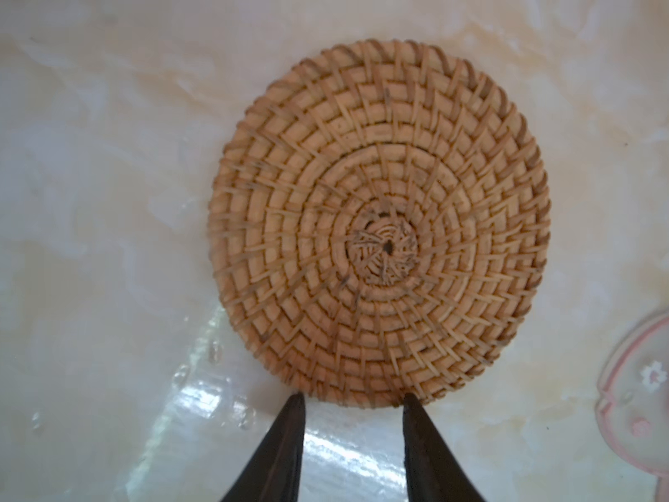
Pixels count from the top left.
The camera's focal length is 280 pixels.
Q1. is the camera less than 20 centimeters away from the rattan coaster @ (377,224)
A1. yep

